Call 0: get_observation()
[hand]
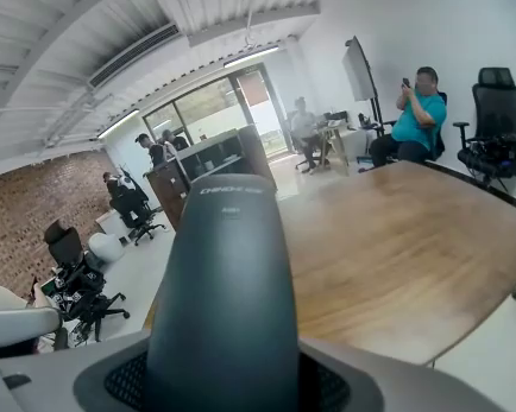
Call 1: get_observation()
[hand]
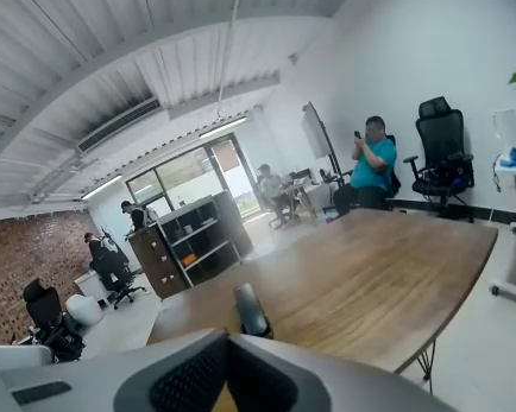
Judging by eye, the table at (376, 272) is 0.36 metres from the camera.
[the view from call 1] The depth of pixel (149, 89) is 1.99 metres.
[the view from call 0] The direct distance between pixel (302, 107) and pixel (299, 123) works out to 0.34 metres.
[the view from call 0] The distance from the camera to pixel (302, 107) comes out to 2.76 metres.
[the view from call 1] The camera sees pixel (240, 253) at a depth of 2.10 metres.
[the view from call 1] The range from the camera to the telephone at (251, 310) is 0.31 metres.
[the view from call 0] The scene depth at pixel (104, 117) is 2.96 metres.
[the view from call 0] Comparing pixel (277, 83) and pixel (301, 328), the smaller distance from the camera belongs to pixel (301, 328).
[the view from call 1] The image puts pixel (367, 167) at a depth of 1.78 metres.
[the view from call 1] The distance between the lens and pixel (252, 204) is 4.83 metres.
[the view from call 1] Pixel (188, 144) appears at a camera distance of 4.33 metres.
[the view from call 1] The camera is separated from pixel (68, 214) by 2.68 metres.
